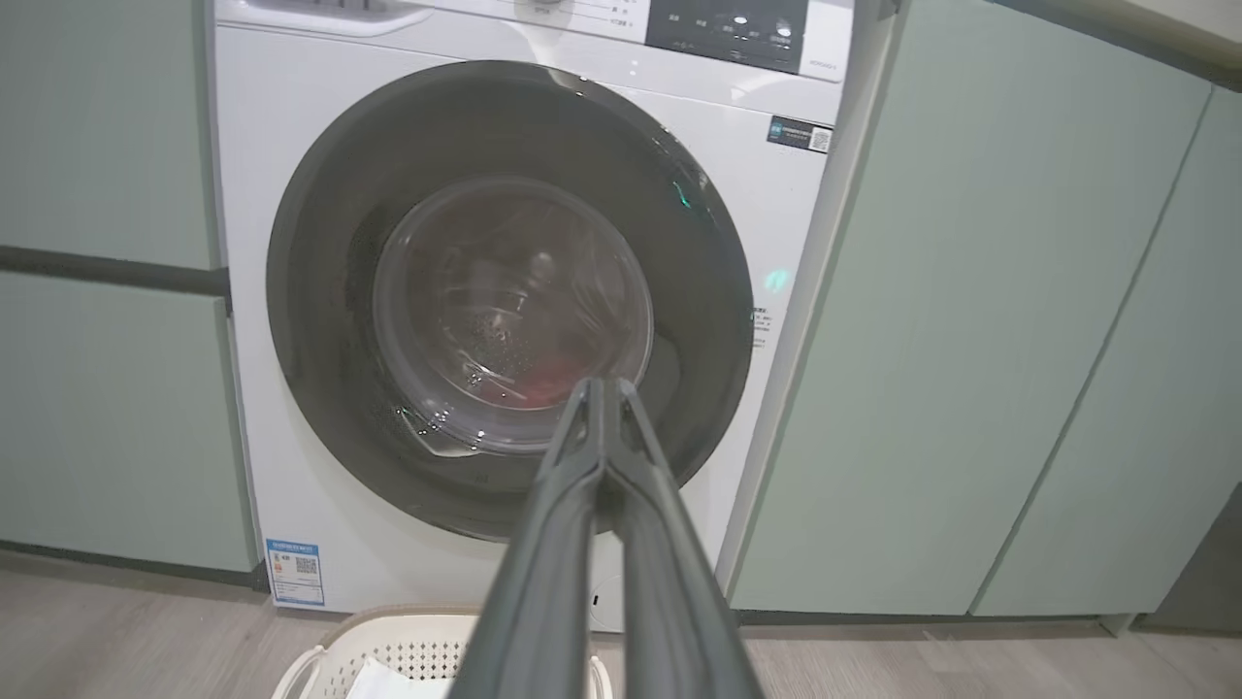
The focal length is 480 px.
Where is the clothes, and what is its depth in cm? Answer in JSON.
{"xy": [552, 375], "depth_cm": 57.9}
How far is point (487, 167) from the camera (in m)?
0.461
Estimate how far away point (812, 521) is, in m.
0.647
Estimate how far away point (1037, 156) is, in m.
0.511
